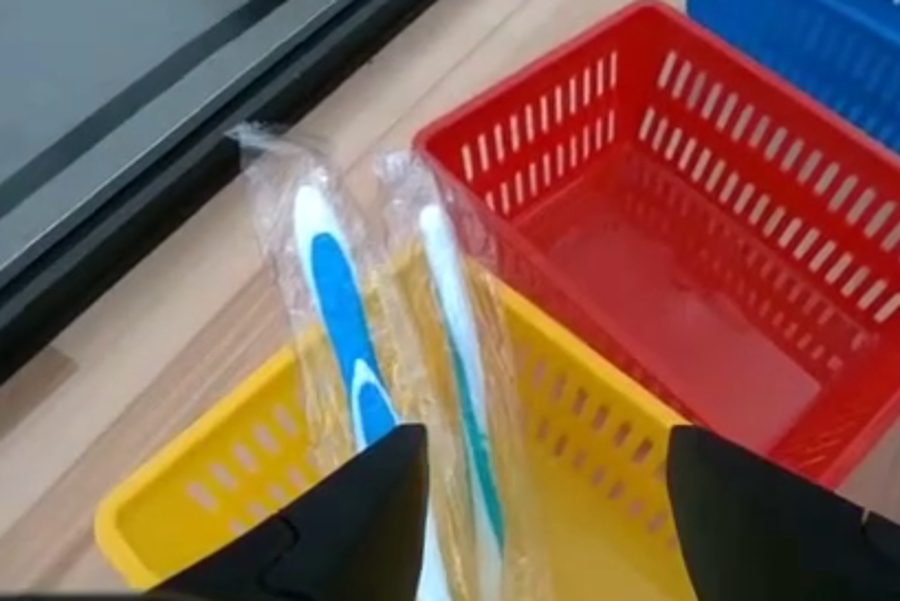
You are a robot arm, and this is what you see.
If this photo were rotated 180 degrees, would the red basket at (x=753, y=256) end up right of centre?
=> no
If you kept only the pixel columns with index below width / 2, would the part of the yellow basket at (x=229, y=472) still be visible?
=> yes
